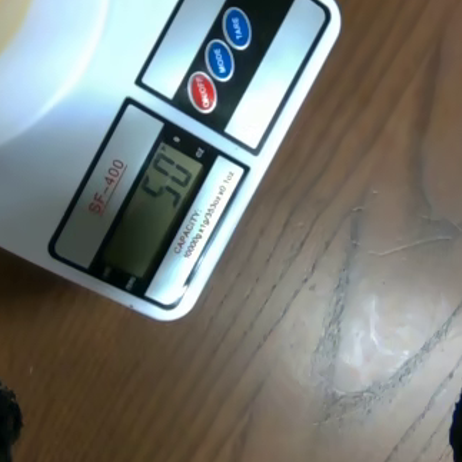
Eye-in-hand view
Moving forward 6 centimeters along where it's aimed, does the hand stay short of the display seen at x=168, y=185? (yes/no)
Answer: Yes
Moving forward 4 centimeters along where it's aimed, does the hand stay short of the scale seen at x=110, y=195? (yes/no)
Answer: Yes
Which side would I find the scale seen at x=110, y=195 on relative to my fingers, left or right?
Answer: Left
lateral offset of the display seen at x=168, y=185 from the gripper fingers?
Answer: Left by 28 millimeters
